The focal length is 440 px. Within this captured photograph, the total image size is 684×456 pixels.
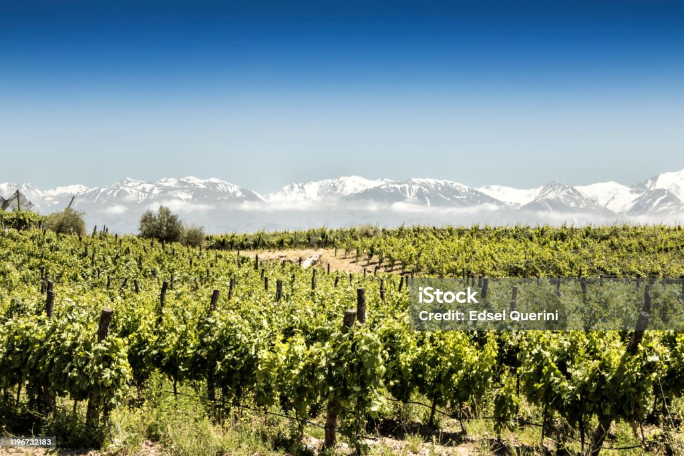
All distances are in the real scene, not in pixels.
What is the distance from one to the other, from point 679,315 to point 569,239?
30.4 metres

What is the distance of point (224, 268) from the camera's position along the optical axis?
33094mm

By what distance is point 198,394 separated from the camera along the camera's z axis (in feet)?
32.2

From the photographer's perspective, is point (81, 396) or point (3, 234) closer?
point (81, 396)

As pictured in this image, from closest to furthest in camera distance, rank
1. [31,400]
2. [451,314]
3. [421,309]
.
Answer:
1. [31,400]
2. [451,314]
3. [421,309]

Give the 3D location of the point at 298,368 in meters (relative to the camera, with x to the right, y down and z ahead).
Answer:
(-0.80, 2.59, 8.18)

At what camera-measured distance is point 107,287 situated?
76.6ft

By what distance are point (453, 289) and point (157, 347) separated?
15.2m

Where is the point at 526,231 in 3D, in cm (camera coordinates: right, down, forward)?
(2095, 42, 5019)

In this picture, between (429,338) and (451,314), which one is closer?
(429,338)

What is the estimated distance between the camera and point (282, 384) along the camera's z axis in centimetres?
870

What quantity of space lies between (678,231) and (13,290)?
2114 inches

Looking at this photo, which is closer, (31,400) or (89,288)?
(31,400)

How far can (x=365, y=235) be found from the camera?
192 ft

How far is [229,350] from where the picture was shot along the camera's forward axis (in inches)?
383

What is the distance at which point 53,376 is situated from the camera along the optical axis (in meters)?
8.53

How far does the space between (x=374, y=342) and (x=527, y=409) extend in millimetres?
5113

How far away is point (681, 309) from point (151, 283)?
25.9 m

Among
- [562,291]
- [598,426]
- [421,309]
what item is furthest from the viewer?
[562,291]

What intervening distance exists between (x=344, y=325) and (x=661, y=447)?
5.76 m

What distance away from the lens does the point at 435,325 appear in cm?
1283

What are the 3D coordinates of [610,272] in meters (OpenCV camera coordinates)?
(20.56, 3.40, 33.84)

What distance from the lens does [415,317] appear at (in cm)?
1509
